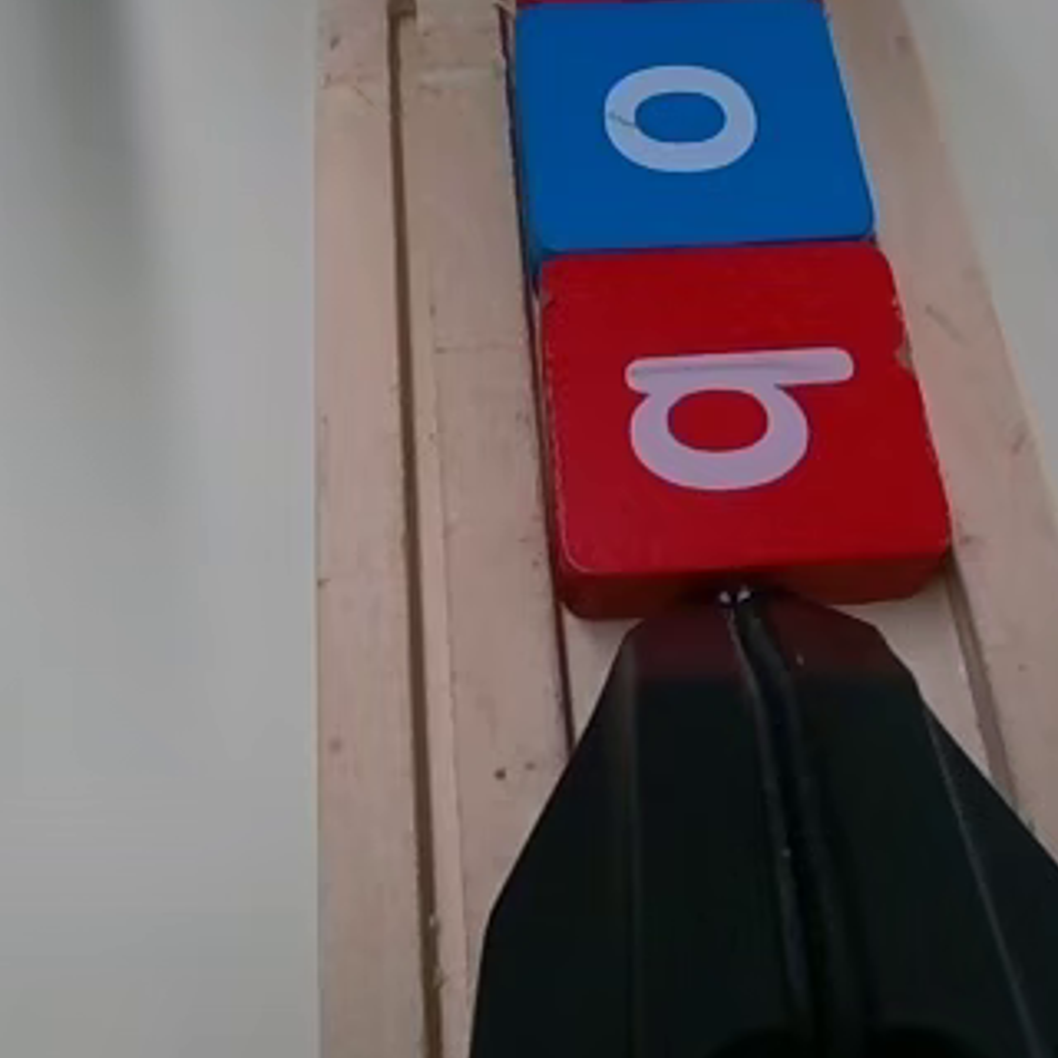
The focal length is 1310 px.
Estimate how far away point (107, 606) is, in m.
0.112
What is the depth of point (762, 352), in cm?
11.2
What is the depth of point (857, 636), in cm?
8.9
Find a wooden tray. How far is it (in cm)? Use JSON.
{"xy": [457, 669], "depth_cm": 10.5}
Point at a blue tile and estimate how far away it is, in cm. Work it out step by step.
Position in the image: (712, 150)
Endpoints: (521, 134), (847, 111)
Span in pixels = sqrt((847 - 521)^2 + (134 - 111)^2) = 327 px
True span ≈ 3.1 cm
Distance from the camera = focal length * true span / span in pixels = 1310 * 3.1 / 327 = 12.4 cm
